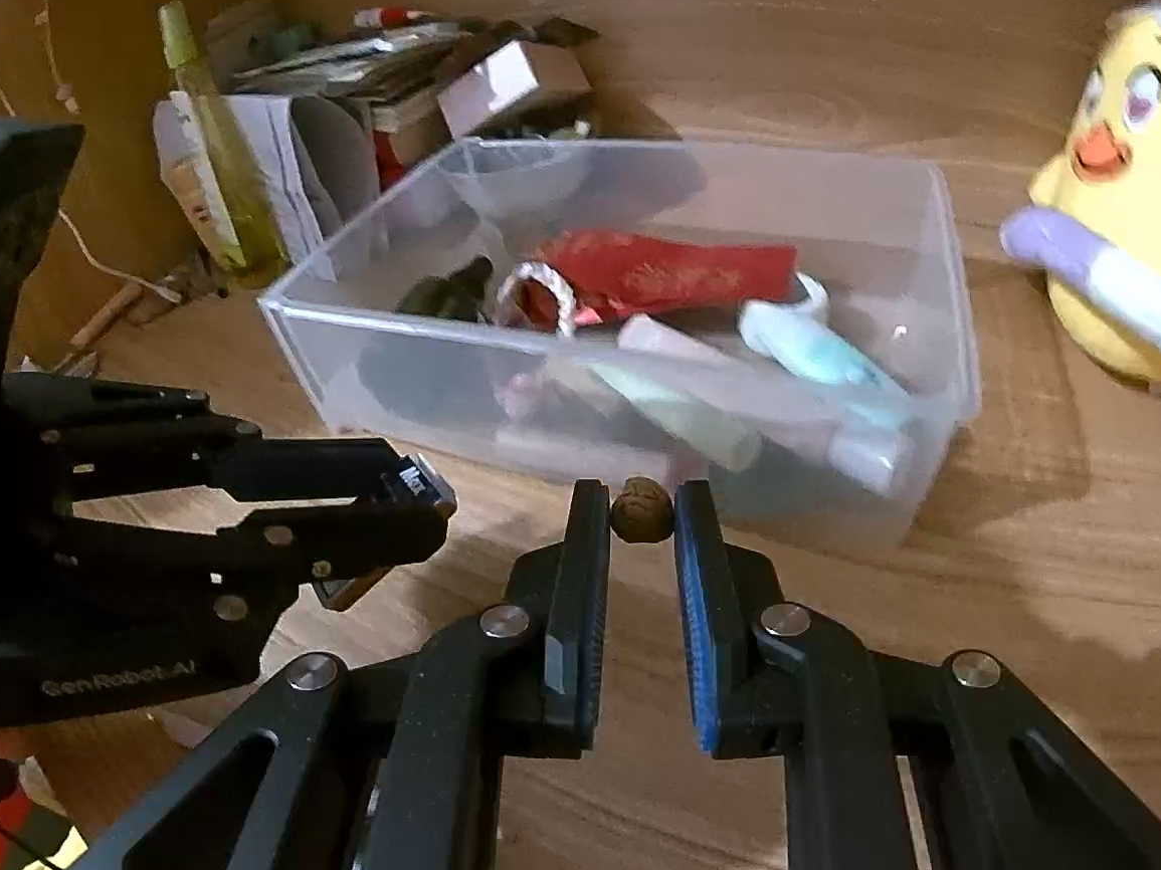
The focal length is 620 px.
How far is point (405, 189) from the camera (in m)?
0.29
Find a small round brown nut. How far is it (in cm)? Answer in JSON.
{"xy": [641, 513], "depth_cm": 12.3}
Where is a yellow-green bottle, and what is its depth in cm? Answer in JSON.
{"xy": [244, 227], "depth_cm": 37.0}
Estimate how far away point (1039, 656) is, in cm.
15.0
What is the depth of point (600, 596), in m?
0.09
